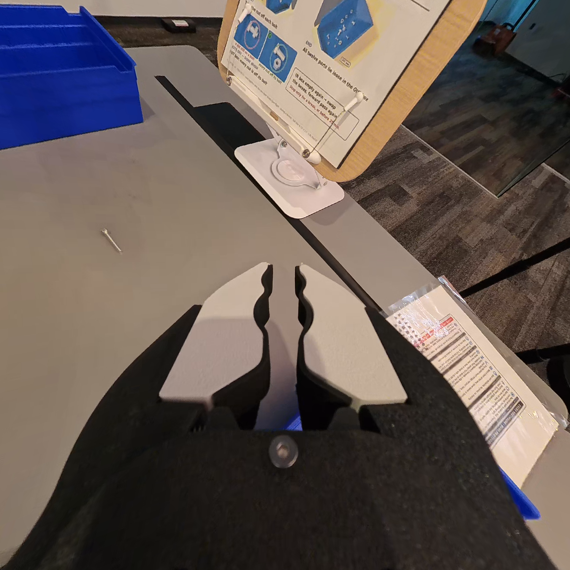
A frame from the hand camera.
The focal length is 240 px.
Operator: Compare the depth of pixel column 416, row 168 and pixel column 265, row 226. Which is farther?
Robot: Pixel column 416, row 168 is the more distant one.
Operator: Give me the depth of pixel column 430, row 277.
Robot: Looks like 48.3 cm.
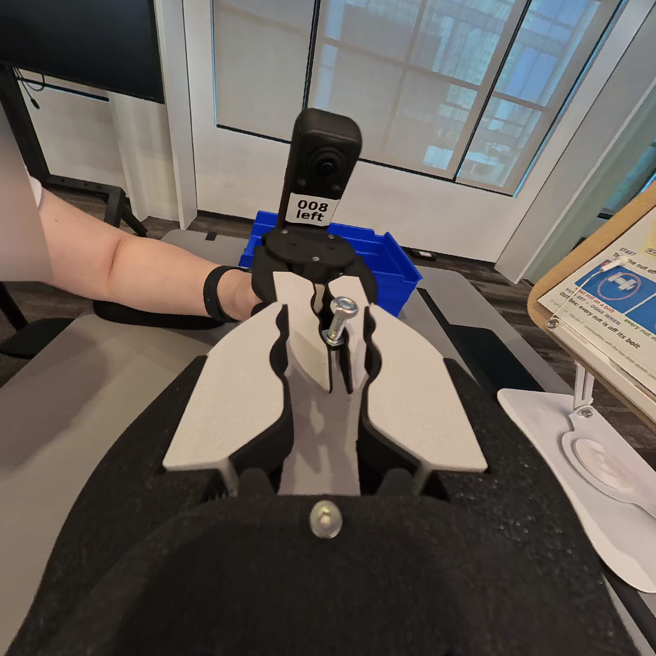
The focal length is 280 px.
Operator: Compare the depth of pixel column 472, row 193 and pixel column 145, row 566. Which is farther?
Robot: Pixel column 472, row 193 is the more distant one.
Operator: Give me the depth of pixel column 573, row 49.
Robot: Looks like 222.7 cm.
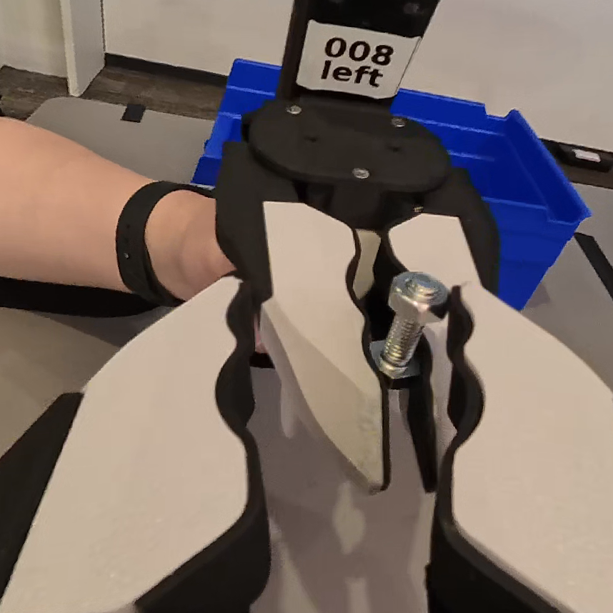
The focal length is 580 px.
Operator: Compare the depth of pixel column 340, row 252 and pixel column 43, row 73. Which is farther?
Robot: Pixel column 43, row 73 is the more distant one.
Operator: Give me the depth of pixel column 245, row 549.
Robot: Looks like 7.0 cm.
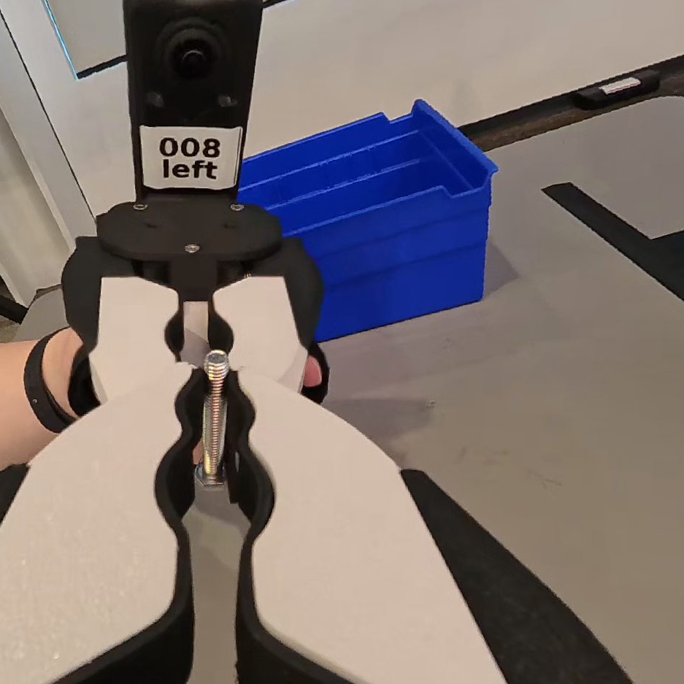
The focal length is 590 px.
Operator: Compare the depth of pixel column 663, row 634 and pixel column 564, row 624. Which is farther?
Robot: Pixel column 663, row 634 is the more distant one.
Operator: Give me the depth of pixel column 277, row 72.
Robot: Looks like 269.7 cm.
